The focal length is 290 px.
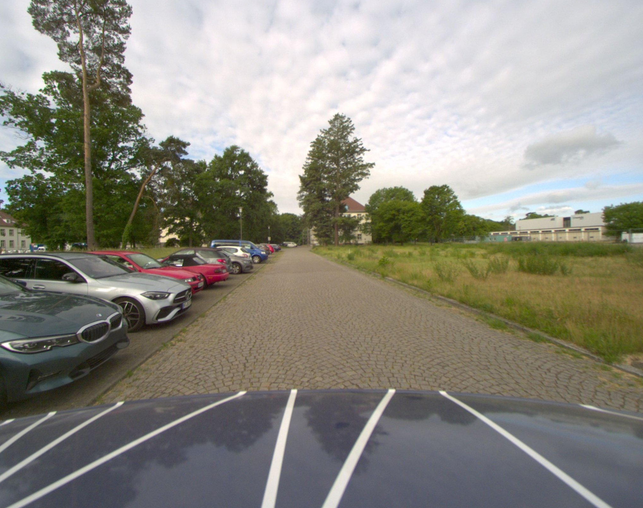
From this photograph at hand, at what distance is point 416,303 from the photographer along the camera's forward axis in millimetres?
8046

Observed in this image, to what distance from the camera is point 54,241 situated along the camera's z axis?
184 feet

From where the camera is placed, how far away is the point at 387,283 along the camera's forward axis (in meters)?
11.8

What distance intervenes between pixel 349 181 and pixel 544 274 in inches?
2018

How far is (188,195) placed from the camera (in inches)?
2255

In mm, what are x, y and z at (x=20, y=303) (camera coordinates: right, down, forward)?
(-4255, 696, 3721)

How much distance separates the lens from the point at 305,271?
52.7 ft

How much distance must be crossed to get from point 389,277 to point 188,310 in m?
8.76

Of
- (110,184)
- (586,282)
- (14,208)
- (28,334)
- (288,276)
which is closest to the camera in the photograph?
(28,334)

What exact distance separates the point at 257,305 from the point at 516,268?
12955 mm

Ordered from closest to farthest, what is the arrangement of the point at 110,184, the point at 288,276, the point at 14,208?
the point at 288,276
the point at 110,184
the point at 14,208

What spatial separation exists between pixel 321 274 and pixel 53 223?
229 feet

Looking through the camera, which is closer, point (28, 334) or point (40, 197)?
point (28, 334)

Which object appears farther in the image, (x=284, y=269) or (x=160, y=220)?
(x=160, y=220)

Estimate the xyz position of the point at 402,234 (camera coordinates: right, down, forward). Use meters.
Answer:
(18.49, -4.58, 68.82)

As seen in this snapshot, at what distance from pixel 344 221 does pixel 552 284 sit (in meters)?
51.7

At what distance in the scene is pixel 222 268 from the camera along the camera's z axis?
10.6 m

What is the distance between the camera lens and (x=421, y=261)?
2075 cm

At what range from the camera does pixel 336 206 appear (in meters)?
64.5

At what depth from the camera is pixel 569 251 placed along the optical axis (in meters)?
19.5

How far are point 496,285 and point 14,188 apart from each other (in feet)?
267

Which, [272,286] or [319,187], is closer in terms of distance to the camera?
[272,286]

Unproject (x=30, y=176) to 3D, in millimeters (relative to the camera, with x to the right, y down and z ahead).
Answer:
(-58007, -15344, 51892)
